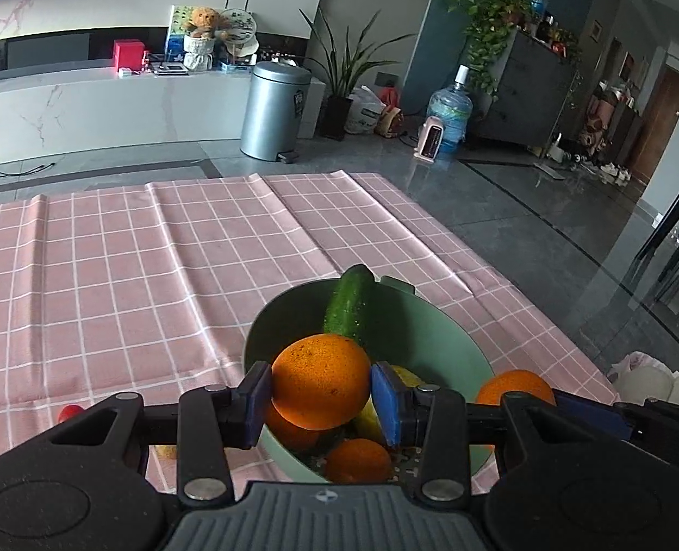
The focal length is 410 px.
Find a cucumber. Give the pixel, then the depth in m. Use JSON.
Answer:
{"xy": [351, 302], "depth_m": 0.311}

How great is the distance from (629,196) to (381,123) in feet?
11.49

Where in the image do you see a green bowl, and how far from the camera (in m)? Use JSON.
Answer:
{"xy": [437, 335], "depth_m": 0.349}

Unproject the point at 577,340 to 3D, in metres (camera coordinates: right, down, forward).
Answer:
(0.856, 0.234, 1.264)

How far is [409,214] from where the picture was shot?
0.67m

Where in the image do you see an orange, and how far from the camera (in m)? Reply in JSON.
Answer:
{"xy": [318, 379], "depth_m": 0.135}

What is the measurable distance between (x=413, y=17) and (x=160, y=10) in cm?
150.3

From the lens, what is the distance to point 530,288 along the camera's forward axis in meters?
1.44

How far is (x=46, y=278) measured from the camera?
349 mm

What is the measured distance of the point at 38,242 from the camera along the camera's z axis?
0.38 m

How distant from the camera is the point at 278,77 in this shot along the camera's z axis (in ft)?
4.78

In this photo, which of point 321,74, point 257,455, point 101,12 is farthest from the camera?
point 321,74

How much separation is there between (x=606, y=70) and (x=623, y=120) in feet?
2.24

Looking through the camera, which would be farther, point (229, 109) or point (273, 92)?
point (229, 109)

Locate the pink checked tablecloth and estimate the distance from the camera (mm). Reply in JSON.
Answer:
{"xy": [106, 281], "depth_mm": 375}

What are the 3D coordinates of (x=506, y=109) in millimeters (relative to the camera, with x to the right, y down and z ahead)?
(1249, -1226, 2648)

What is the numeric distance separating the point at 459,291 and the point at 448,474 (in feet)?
1.58

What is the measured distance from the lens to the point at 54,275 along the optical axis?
0.36 metres

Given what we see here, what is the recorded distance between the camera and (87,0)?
1.15 meters

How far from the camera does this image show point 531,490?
56 millimetres
